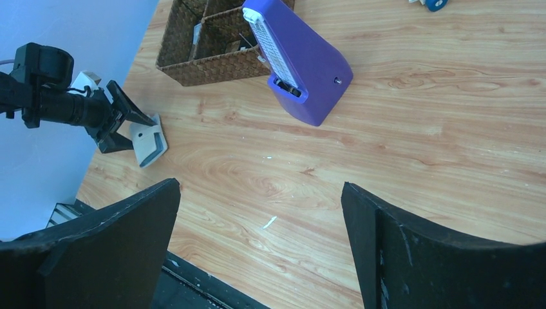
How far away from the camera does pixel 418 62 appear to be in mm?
394

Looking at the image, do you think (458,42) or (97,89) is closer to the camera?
(458,42)

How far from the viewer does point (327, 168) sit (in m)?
0.41

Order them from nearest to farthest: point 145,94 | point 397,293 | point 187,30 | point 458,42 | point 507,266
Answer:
point 507,266
point 397,293
point 458,42
point 187,30
point 145,94

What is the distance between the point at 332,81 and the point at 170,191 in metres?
0.33

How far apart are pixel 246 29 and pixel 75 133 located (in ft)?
1.74

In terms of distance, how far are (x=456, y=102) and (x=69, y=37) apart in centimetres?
83.1

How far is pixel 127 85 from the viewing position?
74.2 cm

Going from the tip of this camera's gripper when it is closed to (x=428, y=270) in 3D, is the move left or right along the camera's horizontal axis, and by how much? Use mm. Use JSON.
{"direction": "right", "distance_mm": 44}

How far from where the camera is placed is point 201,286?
1.493 feet

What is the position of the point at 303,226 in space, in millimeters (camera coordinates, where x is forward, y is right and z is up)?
(402, 49, -108)

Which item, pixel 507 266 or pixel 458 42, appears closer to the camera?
pixel 507 266

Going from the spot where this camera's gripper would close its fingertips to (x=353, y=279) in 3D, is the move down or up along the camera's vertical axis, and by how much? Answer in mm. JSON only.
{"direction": "down", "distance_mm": 143}

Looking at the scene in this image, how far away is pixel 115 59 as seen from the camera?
77.1 cm

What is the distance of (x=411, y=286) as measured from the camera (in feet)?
0.24

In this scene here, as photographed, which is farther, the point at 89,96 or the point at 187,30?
the point at 187,30

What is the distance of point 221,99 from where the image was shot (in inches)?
21.92

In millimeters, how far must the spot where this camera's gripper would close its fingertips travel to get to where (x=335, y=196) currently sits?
267

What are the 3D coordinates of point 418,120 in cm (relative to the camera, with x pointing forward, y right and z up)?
(37.1, 20.1, 4.4)

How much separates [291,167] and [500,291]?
0.39 metres

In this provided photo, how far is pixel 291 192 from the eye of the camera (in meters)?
0.43

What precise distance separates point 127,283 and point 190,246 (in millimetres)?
417

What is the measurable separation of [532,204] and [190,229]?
47.9 cm

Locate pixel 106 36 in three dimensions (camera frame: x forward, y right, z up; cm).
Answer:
(74.0, -44.2, 31.5)

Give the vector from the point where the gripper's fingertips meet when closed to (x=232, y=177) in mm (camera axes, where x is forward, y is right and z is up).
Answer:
(338, -61, -26)

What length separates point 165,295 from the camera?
48.0cm

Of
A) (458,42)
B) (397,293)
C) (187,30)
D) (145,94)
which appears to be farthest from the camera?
(145,94)
